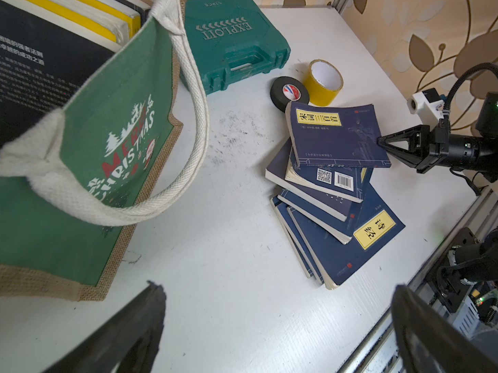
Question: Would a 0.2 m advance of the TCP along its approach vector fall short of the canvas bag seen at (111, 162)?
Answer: No

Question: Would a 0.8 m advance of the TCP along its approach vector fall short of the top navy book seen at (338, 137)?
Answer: No

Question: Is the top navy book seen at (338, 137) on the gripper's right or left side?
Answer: Right

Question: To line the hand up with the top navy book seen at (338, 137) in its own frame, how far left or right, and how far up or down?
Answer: 0.113 m right, 0.057 m down

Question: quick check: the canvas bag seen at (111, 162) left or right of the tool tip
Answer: Left

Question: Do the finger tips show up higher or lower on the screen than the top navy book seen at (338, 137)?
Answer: Lower

